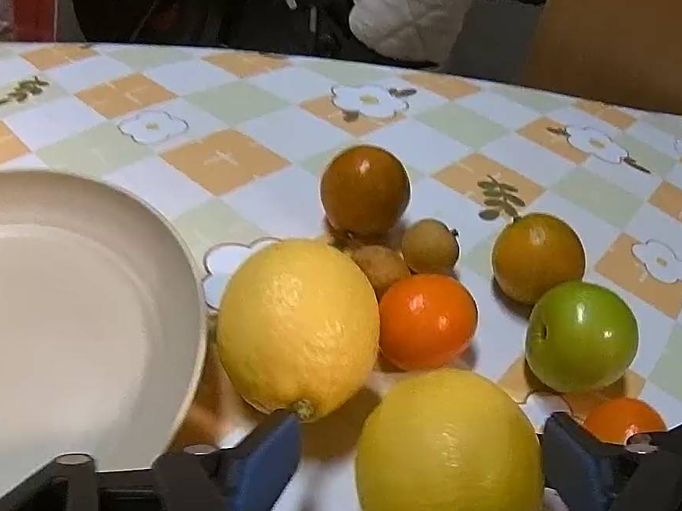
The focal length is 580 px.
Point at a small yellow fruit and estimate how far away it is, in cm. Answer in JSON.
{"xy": [300, 315], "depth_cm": 17.7}
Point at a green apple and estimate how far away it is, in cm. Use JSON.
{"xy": [581, 329], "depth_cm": 21.9}
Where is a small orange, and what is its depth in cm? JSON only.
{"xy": [430, 315], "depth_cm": 21.8}
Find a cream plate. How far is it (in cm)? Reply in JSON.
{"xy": [53, 329], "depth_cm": 19.4}
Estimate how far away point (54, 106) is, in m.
0.32
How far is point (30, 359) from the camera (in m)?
0.18
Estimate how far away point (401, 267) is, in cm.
24.1
